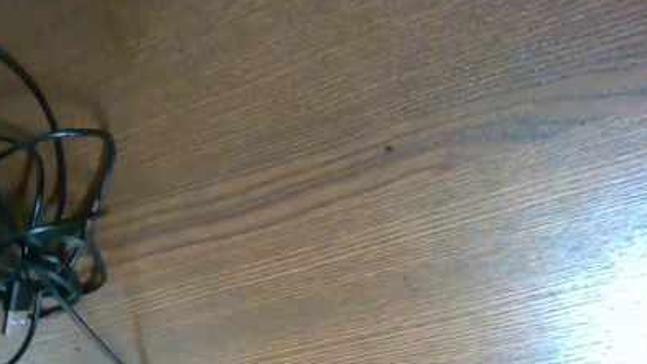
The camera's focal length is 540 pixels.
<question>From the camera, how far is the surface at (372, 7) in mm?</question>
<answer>242</answer>
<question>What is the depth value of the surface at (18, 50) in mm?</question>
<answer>256</answer>
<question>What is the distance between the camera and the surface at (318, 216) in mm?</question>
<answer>265</answer>
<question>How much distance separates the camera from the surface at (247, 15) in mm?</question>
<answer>246</answer>
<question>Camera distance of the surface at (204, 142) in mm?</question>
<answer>261</answer>
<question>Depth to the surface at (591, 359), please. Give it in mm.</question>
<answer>273</answer>
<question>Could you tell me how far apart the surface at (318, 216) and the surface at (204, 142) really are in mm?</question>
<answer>67</answer>
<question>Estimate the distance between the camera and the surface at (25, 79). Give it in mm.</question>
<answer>258</answer>
